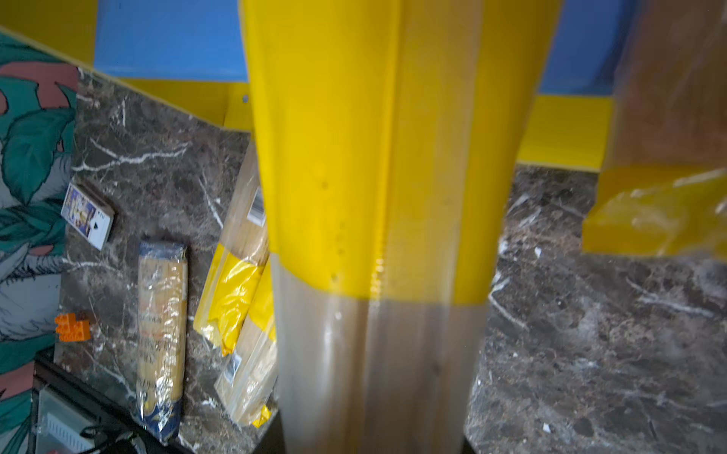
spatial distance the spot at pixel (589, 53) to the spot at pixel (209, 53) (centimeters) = 21.9
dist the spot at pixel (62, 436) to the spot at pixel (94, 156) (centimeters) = 47.1
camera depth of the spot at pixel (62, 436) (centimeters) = 45.7
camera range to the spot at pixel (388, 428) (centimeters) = 6.2
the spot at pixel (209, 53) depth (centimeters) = 17.7
